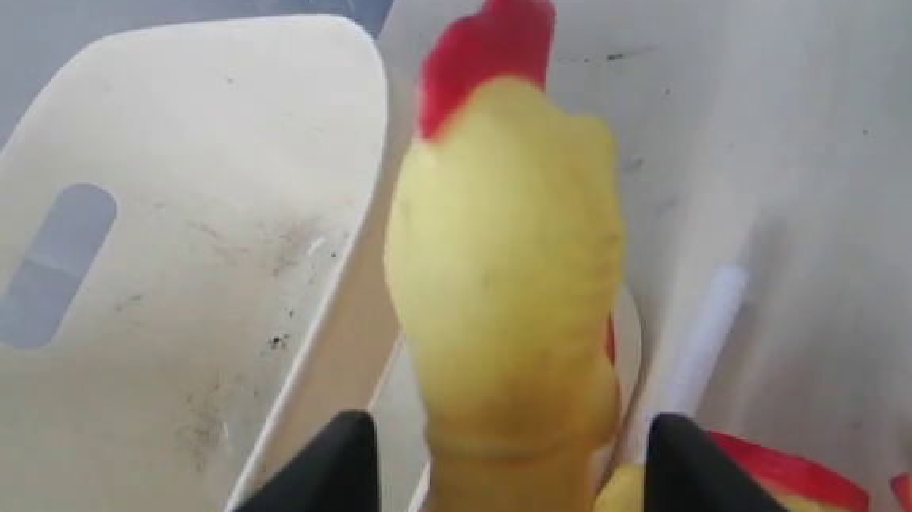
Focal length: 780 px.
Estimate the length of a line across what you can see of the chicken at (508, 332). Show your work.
True size ≈ 3.1 cm
Edge pixels: (403, 332), (609, 332)
Size in the image = 609 − 403 = 206 px
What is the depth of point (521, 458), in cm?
11.0
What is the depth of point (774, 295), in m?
0.255
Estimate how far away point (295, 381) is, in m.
0.150
